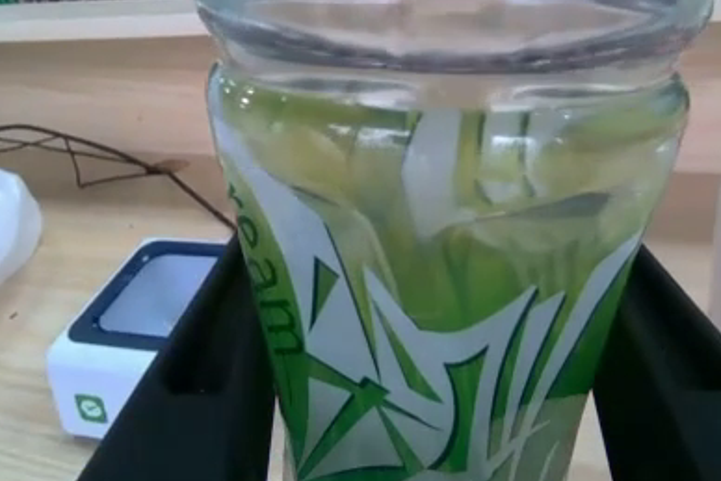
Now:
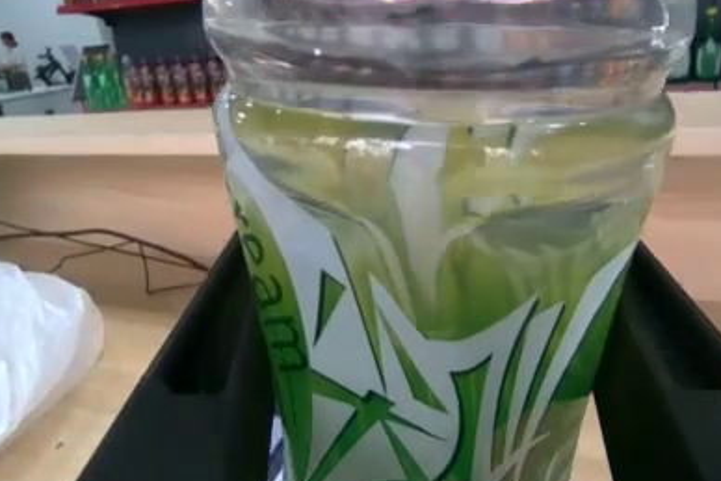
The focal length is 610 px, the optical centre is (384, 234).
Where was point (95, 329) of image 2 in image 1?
[33, 216]
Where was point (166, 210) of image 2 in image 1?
[89, 106]
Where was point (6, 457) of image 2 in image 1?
out of view
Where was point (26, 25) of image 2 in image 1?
out of view
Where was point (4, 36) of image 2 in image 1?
out of view
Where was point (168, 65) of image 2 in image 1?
out of view
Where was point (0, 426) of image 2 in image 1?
out of view
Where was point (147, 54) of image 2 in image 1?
out of view
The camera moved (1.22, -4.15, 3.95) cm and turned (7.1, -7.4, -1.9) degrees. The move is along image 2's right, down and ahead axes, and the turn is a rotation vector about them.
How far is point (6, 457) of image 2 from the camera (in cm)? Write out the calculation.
In image 1: out of view, so can't triangulate
Depth ≈ 43.1 cm
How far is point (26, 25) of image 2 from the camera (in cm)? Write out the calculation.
In image 1: out of view, so can't triangulate
Depth ≈ 445.2 cm
